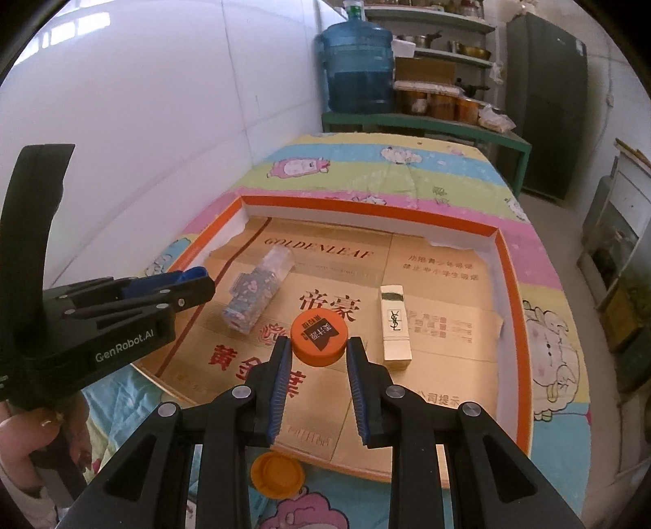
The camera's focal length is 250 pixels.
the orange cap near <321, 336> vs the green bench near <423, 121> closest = orange cap
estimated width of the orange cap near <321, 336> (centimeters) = 2.8
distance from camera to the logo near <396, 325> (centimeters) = 16.0
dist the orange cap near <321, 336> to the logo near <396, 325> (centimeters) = 6.3
